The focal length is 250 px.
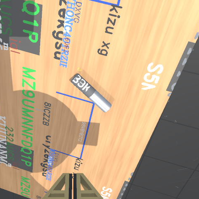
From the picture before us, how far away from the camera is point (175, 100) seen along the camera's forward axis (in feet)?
0.743

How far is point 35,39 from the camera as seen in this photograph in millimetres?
218

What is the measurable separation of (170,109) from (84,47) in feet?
0.314

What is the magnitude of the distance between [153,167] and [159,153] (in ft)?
0.076

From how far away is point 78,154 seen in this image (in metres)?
0.295

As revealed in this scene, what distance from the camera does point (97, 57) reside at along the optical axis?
8.52 inches

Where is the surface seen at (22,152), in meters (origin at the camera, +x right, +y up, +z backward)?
(-0.100, -0.069, -0.316)

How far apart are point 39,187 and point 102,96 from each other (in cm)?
19.8

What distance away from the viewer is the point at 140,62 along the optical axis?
212 mm

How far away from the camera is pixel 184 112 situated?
9.11 inches

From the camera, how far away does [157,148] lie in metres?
0.263

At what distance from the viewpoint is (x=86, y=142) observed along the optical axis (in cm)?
28.0

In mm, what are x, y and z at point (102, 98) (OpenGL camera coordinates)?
(2, 1, -232)

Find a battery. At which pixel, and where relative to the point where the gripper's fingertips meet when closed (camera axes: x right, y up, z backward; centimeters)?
(91, 92), offset (0.8, 5.0, -8.8)
